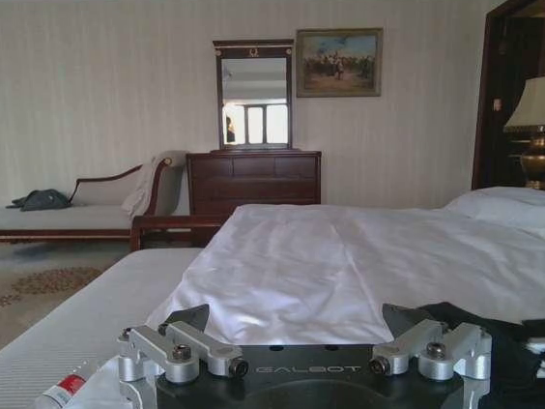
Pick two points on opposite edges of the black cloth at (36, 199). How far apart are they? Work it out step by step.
Actual size: about 54.1 cm
Edges: (11, 202), (67, 197)
Size in pixels = sqrt((67 - 11)^2 + (202 - 197)^2) = 56 px
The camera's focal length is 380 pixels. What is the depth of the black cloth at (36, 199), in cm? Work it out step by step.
Distance from the camera = focal length * actual size / size in pixels = 380 * 54.1 / 56 = 367.1 cm
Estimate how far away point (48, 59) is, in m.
3.53
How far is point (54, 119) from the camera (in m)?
3.62
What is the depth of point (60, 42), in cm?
350.4
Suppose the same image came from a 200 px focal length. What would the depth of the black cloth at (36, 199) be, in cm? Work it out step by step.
Distance from the camera = focal length * actual size / size in pixels = 200 * 54.1 / 56 = 193.2 cm
